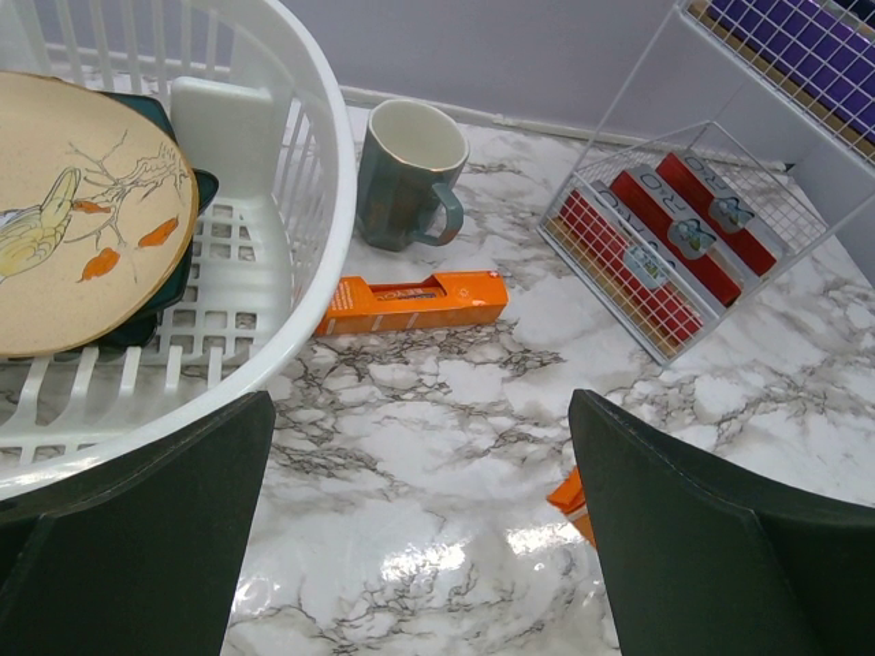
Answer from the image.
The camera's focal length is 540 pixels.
Where would you grab the plate at column 99, row 190, its right or left side, to pull it out toward the nearest side edge of the image? Left.
If this photo were printed on thin paper and viewed from the printed side, on which side would the basket at column 244, row 82 be: right or left? Left.
Trimming one side off the image so that the plate at column 99, row 190 is cut out, which side goes, the right or left? Left.
